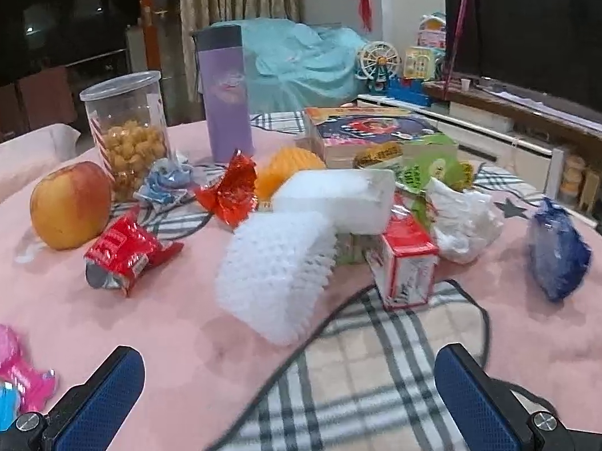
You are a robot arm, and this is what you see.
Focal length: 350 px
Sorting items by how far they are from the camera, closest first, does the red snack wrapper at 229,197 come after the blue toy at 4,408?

yes

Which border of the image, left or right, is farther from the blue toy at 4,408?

right

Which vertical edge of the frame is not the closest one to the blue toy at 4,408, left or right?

right

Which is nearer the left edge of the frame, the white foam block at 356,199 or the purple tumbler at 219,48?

the purple tumbler

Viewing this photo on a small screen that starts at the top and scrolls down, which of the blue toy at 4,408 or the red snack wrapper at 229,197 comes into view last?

the blue toy

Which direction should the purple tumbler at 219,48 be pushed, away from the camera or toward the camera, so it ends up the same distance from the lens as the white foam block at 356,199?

toward the camera

